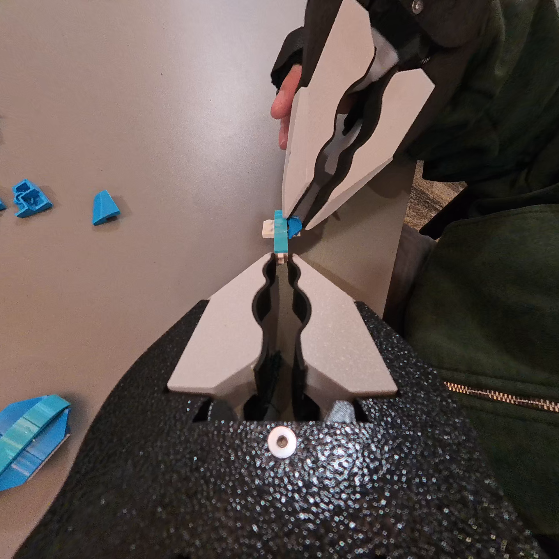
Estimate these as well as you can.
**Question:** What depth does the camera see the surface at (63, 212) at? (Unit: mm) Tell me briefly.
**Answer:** I'd say 132 millimeters.

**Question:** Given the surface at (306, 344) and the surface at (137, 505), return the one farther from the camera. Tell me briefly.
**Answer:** The surface at (306, 344) is further.

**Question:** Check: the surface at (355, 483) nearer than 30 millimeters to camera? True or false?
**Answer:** false

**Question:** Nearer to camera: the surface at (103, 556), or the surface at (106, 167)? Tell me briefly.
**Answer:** Going with the surface at (103, 556).

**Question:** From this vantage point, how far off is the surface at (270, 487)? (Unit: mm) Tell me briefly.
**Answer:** 43 millimeters.

